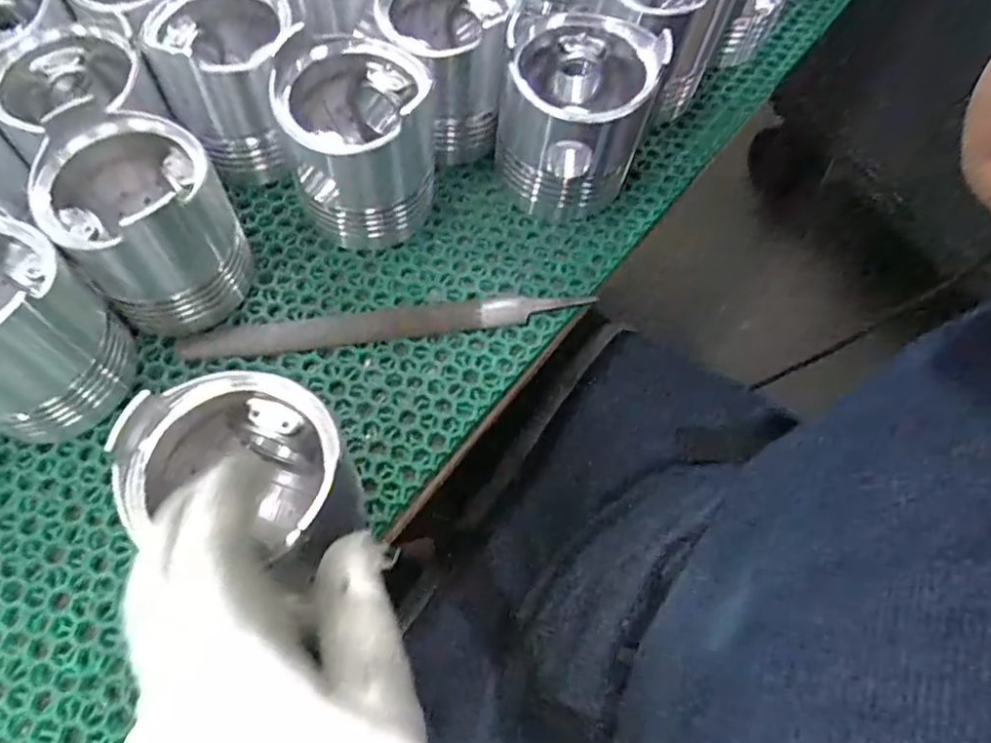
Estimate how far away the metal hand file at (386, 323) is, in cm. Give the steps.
Edges: (176, 351), (596, 299)
Real size ≈ 24.5 cm
Size in the image = √((596 - 176)² + (351 - 299)²) = 423 px
Focal length ≈ 620 px
Depth = focal length · real size / size in the image = 620 · 24.5 / 423 = 35.9 cm
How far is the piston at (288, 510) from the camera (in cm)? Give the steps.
Edges: (111, 483), (361, 483)
Real size ≈ 11.0 cm
Size in the image = 361 - 111 = 250 px
Depth = focal length · real size / size in the image = 620 · 11.0 / 250 = 27.3 cm
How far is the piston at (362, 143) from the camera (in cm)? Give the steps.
Edges: (353, 36), (353, 251)
Real size ≈ 12.5 cm
Size in the image = 251 - 36 = 215 px
Depth = focal length · real size / size in the image = 620 · 12.5 / 215 = 36.0 cm
